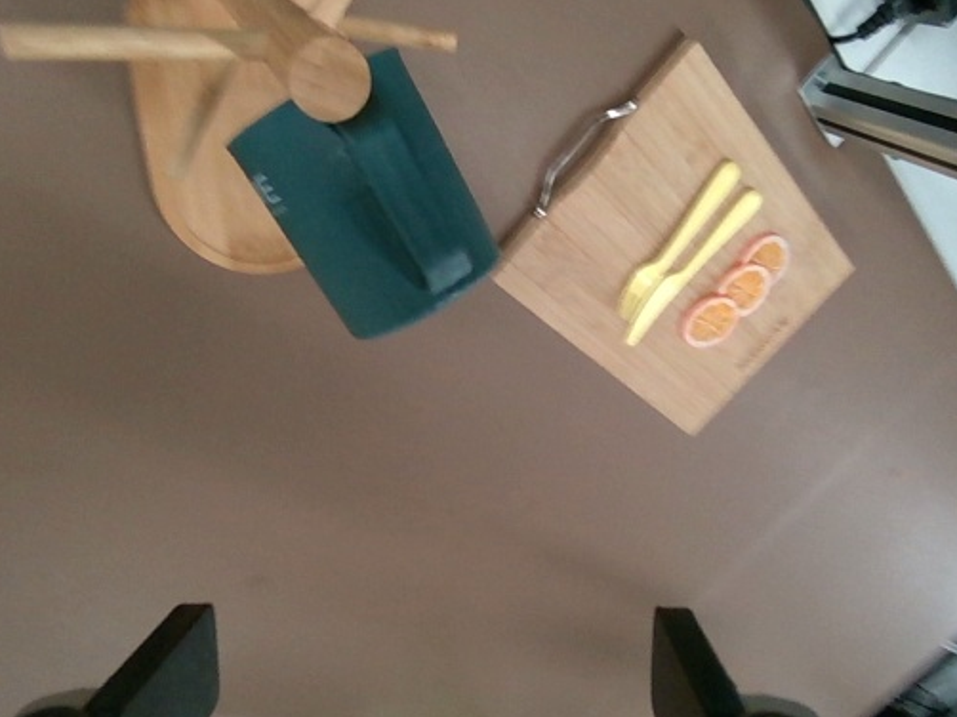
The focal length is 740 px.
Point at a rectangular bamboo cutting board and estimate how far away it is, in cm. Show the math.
Location: (570, 262)
Endpoints: (592, 356), (771, 151)
Apparent size = √((771 - 592)² + (356 - 151)²) = 272 px
Real size ≈ 23.6 cm
Depth = focal length · real size / apparent size = 740 · 23.6 / 272 = 64.2 cm
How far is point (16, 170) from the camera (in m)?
0.450
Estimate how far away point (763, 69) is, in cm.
60.9
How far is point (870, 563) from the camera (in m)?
1.133
